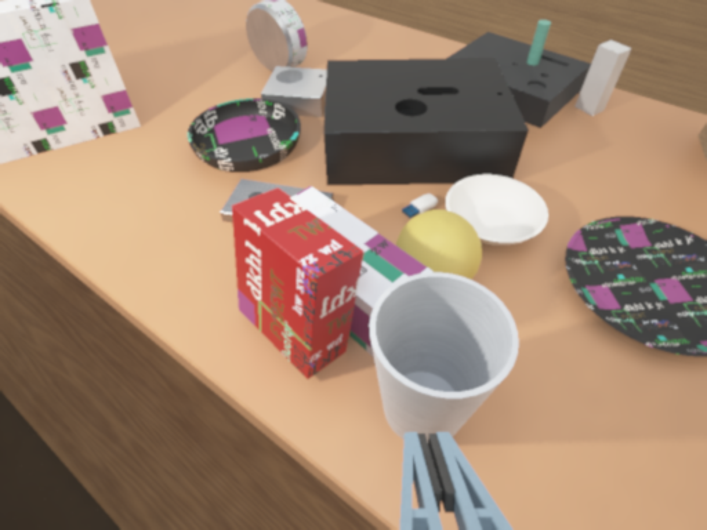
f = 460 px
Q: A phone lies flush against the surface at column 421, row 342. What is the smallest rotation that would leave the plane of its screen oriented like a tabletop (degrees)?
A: 83°
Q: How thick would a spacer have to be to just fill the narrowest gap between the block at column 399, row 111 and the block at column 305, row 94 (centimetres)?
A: 0.6 cm
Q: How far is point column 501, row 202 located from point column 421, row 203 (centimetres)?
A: 7.7 cm
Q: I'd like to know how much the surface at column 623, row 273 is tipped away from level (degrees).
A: 0°
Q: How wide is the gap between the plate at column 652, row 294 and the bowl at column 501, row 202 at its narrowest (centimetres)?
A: 2.6 cm
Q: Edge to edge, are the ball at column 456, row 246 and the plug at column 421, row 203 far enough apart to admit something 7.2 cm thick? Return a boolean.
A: false
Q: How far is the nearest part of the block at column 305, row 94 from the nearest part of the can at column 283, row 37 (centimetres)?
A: 1.1 cm
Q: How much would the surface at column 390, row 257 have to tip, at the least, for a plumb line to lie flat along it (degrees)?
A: 90°
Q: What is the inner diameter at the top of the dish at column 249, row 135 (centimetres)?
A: 11.4 cm
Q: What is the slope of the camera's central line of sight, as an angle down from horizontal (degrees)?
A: 49°
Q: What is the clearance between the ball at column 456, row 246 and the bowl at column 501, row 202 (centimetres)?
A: 1.2 cm
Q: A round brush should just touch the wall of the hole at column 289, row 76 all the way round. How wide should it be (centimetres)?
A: 3.4 cm
